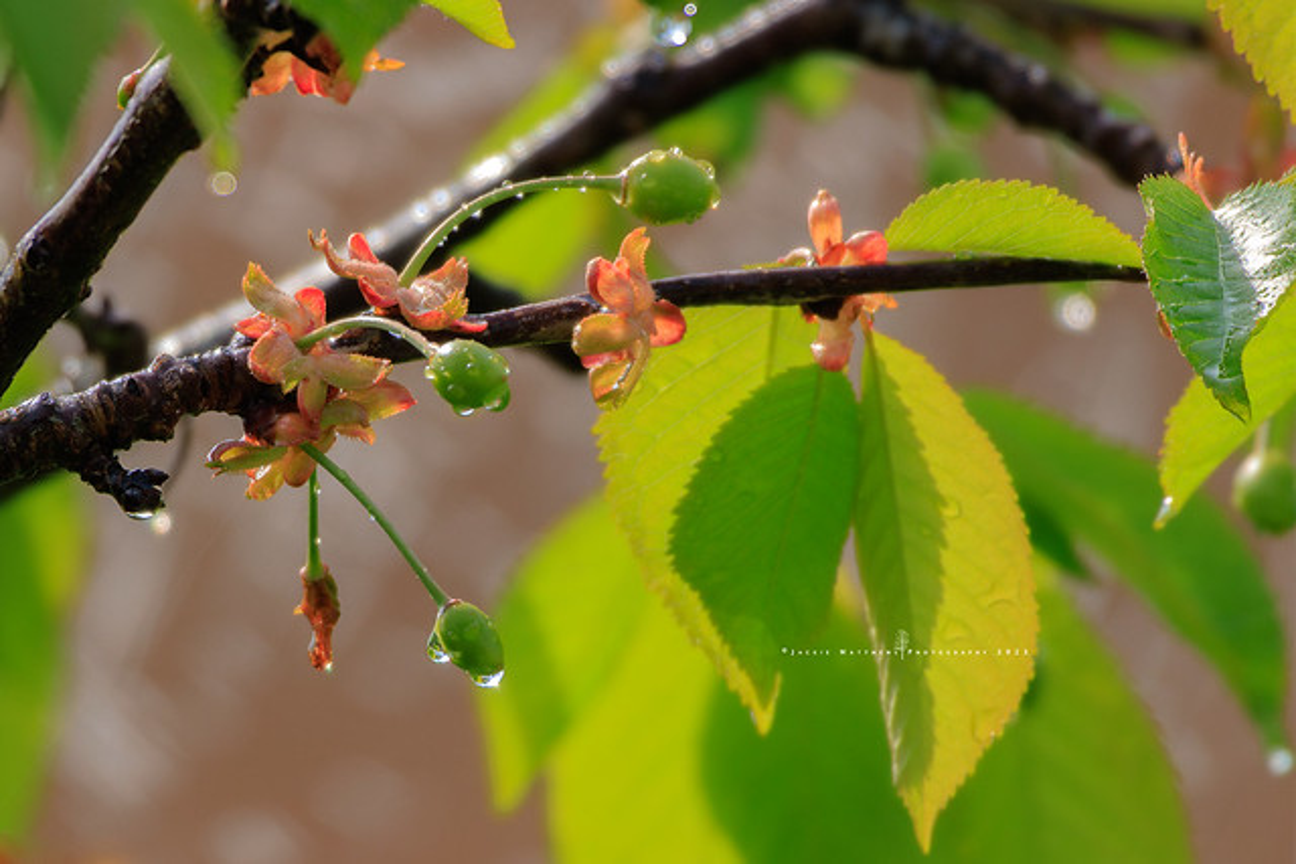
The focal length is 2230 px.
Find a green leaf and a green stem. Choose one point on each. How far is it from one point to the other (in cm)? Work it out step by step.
Green leaf: pixel (940, 577), depth ≈ 24.3 cm
Green stem: pixel (495, 199), depth ≈ 22.8 cm
Offset across the image ≈ 6.2 cm
Depth offset = 24.3 − 22.8 = 1.5 cm
Straight-line distance = √(offset across the image² + depth offset²) = √(6.2² + 1.5²) = 6.4 cm
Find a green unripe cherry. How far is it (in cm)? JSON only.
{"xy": [669, 187], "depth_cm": 21.8}
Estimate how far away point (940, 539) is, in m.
0.244
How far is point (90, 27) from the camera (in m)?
0.172
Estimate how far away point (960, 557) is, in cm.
24.5
